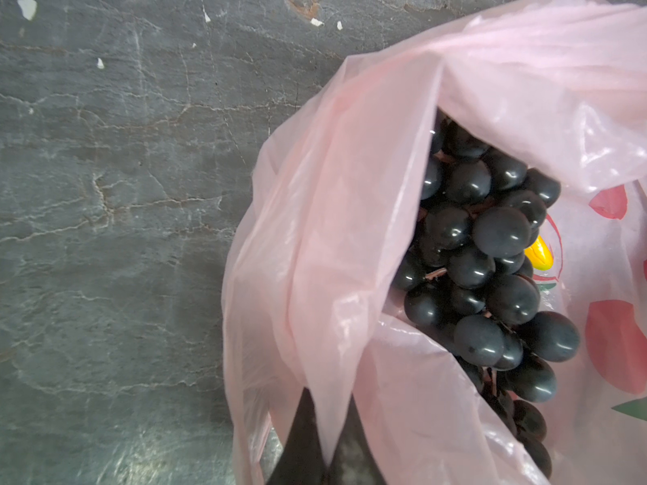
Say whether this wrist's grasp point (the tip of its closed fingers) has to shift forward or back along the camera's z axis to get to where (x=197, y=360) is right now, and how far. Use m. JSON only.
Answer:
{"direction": "forward", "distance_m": 0.021}

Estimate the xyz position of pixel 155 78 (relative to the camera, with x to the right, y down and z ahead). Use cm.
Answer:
(-7.9, -7.2, 12.6)

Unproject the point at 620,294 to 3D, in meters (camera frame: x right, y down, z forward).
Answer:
(0.201, 0.033, 0.182)

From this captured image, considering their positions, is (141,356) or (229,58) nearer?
(141,356)

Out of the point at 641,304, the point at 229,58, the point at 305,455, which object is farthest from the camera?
the point at 641,304

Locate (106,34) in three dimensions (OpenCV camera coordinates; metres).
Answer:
(-0.099, -0.089, 0.123)

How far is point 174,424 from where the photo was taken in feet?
0.366

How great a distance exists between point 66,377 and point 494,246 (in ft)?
0.563

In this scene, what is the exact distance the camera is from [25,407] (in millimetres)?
101

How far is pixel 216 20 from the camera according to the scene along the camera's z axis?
13.7 cm

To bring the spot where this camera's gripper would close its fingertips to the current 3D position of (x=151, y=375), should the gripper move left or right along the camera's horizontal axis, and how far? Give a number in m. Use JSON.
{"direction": "left", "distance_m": 0.070}

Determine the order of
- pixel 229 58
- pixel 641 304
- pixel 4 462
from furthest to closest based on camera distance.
pixel 641 304
pixel 229 58
pixel 4 462

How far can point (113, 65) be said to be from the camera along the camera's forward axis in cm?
12.2

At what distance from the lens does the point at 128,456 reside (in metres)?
0.107

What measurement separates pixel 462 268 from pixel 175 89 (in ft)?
0.504

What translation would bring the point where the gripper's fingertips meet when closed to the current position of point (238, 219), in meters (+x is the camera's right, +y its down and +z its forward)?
(-0.040, -0.058, 0.032)

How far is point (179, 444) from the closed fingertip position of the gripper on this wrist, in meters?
0.066

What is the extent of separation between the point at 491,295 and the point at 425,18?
171mm

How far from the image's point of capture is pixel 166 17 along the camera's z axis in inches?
5.14

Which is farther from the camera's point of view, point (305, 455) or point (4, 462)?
point (4, 462)

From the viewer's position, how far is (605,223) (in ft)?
0.617

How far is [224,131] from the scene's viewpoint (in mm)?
131

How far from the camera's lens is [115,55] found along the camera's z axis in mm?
122

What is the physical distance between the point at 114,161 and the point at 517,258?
178 millimetres

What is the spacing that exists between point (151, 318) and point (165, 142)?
0.237ft

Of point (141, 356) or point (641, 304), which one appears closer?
point (141, 356)

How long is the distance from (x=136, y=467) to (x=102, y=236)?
3.34 inches
